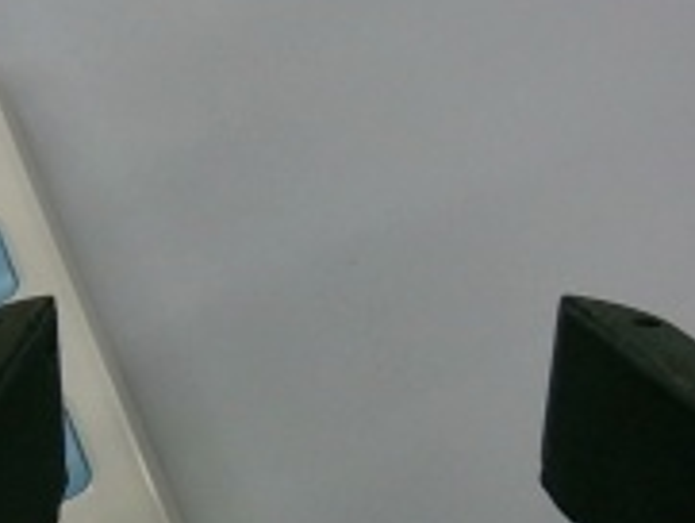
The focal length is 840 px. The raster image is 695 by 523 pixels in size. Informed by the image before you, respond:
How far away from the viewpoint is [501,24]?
0.23 metres

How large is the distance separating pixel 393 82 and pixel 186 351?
87mm

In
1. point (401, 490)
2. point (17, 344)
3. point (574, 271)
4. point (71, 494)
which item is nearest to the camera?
point (17, 344)

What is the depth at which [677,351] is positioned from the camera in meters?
0.09

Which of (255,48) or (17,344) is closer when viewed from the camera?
(17,344)

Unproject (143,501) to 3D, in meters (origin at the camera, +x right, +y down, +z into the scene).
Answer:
(-0.037, 0.043, 0.145)

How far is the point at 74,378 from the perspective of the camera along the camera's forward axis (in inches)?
6.04

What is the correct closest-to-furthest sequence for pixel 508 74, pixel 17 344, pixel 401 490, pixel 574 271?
pixel 17 344 < pixel 401 490 < pixel 574 271 < pixel 508 74

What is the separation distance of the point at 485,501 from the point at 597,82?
109 millimetres

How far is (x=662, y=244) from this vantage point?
201 mm

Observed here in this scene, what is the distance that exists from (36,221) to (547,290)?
0.11 meters

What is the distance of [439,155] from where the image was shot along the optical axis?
209 mm

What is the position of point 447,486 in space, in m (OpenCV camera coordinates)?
(0.020, 0.047, 0.176)

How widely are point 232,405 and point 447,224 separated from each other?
66mm

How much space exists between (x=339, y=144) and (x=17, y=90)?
0.09m

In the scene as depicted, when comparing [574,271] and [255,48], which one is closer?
[574,271]

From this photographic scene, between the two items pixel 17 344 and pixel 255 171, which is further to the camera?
pixel 255 171

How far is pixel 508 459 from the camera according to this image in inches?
7.06

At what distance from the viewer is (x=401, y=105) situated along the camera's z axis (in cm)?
21.4

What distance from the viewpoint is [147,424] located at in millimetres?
179

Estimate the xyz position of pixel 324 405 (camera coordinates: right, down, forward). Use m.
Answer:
(-0.006, 0.032, 0.182)

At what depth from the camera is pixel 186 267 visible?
0.19 m

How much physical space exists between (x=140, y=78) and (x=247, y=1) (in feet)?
0.12
